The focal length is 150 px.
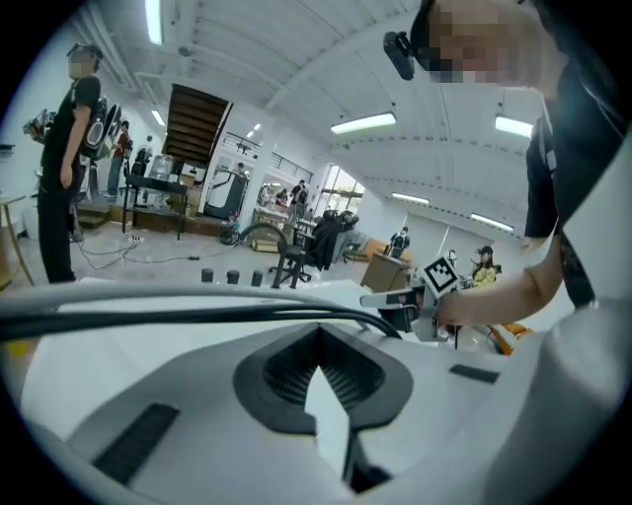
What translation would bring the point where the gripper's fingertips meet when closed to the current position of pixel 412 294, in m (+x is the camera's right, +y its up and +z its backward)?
(0.163, -0.025, -0.124)

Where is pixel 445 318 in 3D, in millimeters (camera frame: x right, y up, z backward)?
(230, -120, -203)

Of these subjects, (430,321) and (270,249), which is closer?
(430,321)

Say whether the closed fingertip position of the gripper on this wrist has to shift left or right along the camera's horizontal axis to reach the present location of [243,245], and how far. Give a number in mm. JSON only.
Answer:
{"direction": "left", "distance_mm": 1335}

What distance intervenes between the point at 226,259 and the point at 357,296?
5.661ft

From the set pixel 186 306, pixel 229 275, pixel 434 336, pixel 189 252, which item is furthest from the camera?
pixel 189 252

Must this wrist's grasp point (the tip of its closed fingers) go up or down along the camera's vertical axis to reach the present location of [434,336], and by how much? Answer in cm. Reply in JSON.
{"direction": "down", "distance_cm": 10.1}

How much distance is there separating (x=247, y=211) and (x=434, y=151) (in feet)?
10.917

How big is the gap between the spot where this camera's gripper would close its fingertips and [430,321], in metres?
0.233

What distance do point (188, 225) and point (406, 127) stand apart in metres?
3.801

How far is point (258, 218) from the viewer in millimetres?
2492

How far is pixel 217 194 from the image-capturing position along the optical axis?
8.187ft

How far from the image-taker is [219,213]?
259.7 cm

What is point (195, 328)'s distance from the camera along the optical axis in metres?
0.308

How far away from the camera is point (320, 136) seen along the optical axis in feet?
9.343

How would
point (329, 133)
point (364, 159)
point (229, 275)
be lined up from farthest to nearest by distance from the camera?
point (364, 159) → point (329, 133) → point (229, 275)

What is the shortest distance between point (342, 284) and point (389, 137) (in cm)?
272.2

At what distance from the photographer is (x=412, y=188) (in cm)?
352.7

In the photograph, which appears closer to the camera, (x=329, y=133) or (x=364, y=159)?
(x=329, y=133)

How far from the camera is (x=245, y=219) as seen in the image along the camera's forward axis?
262.9 cm

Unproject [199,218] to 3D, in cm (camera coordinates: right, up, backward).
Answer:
(-202.1, 56.3, -217.0)

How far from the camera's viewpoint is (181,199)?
1.818 meters

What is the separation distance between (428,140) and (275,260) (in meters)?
3.129

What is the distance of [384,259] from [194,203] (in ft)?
10.520

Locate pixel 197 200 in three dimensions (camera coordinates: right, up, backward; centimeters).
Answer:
(-208.4, 87.7, -211.8)

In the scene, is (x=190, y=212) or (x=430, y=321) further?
(x=190, y=212)

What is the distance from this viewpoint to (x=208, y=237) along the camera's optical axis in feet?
7.392
